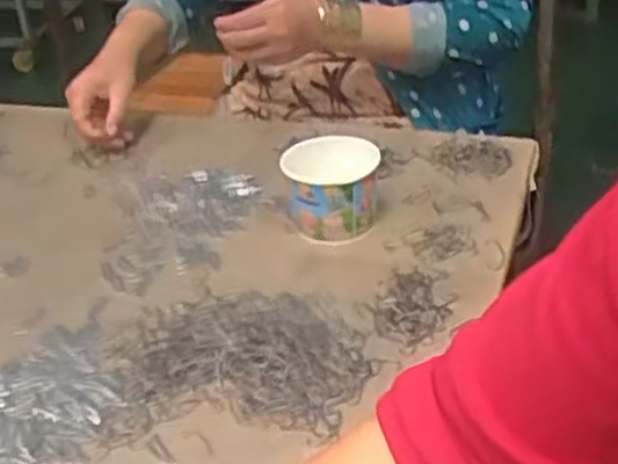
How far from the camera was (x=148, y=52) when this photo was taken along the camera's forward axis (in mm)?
1102

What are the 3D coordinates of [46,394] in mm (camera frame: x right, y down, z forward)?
(-203, 126, 716)

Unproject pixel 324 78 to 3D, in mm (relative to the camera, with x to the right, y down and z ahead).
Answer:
(19, -197, 1178)

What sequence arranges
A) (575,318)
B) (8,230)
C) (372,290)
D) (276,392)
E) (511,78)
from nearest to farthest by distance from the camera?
(575,318) < (276,392) < (372,290) < (8,230) < (511,78)

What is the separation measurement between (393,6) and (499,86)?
0.223 m

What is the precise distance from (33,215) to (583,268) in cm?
79.7

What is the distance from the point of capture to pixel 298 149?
88.6 cm

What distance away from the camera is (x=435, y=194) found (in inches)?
36.83

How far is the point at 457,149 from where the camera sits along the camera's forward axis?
0.999 meters

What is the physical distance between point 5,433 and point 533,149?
62.0 centimetres

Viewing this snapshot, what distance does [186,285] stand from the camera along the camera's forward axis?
827 mm

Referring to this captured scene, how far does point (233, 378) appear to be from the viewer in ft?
2.334

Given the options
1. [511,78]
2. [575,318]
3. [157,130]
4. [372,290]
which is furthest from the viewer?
[511,78]

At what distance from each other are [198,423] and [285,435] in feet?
0.212

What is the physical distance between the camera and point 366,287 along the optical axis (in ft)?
2.641

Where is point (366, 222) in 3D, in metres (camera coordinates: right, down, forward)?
(0.055, -0.009, 0.864)

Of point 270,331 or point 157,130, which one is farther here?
point 157,130

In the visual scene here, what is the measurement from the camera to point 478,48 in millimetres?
1048

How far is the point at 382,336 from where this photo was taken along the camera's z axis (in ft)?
2.482

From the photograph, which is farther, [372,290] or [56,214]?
[56,214]

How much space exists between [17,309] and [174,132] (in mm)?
353

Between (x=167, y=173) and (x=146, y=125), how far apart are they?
0.438 feet
